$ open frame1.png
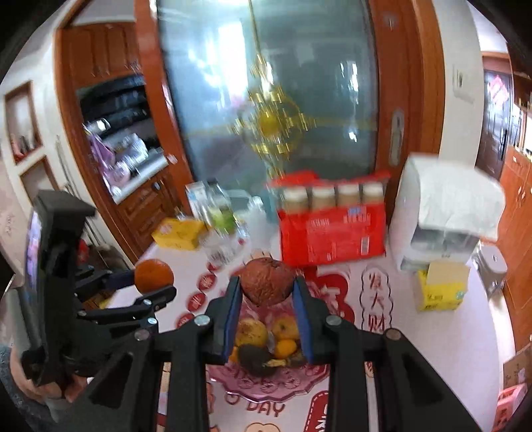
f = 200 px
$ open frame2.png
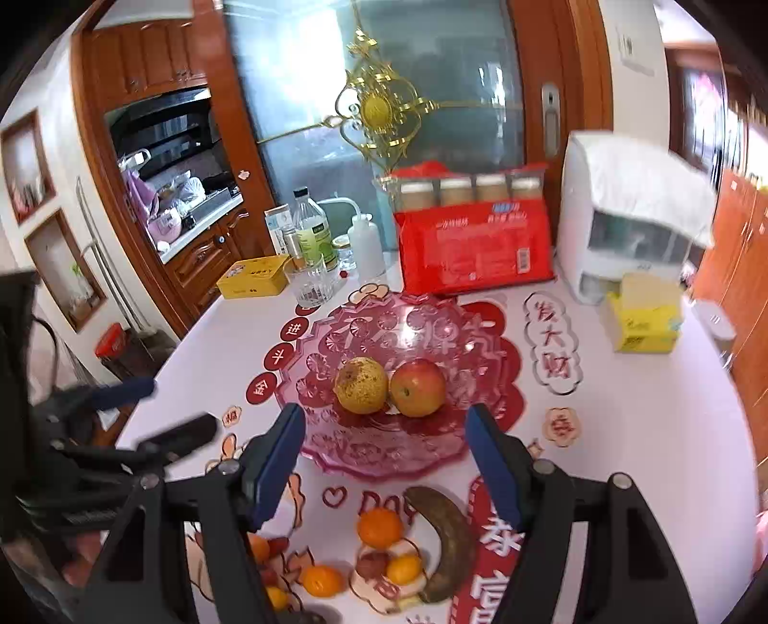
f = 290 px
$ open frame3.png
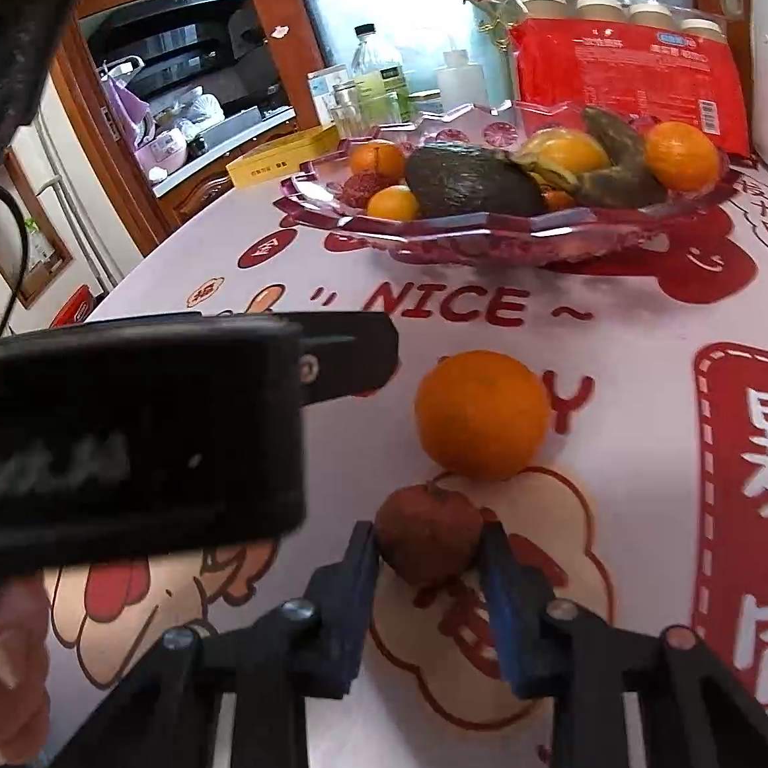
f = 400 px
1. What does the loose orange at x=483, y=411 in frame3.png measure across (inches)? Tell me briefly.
Maybe 1.7 inches.
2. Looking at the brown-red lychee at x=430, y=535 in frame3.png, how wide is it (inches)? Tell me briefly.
I'd put it at 1.3 inches.
